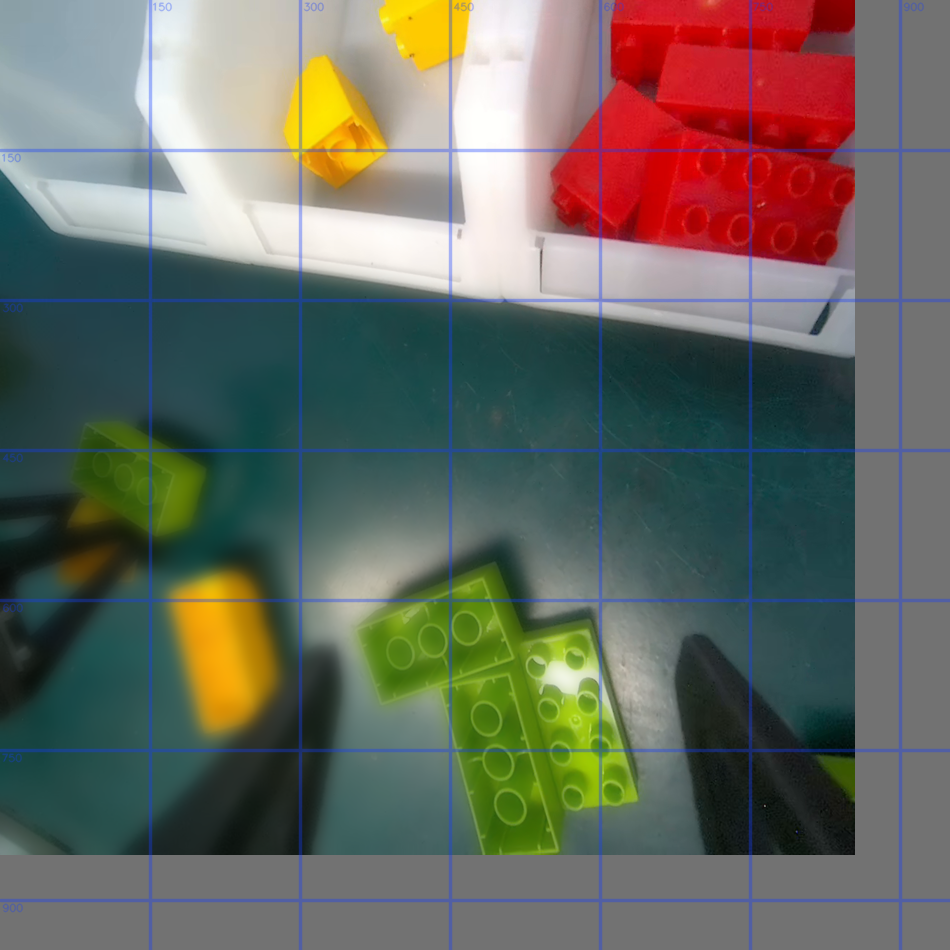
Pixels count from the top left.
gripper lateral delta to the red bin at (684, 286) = right 0.07 m
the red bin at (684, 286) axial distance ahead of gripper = 0.09 m
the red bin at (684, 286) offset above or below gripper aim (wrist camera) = up 0.05 m
